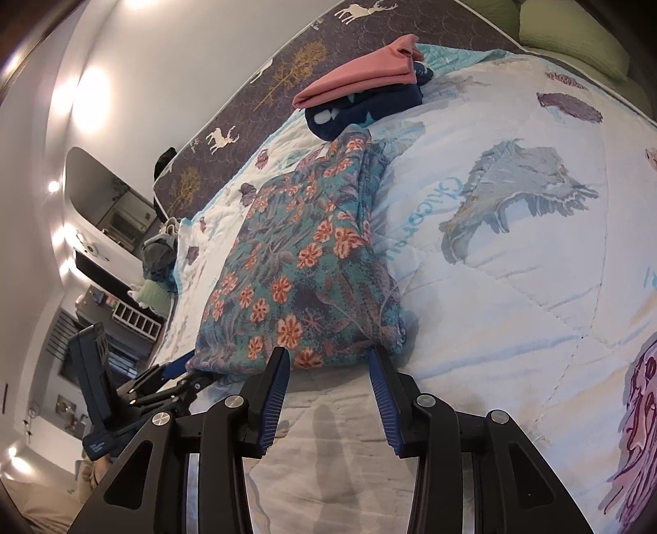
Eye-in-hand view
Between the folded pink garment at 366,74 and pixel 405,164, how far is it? 20.8 cm
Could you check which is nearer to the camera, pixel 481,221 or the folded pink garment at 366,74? pixel 481,221
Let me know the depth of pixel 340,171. 20.2 cm
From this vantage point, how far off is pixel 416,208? 18.9 cm
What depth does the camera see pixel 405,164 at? 23.8 cm
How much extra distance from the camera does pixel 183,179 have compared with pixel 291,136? 47.8 cm
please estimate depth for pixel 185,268 120.7 cm
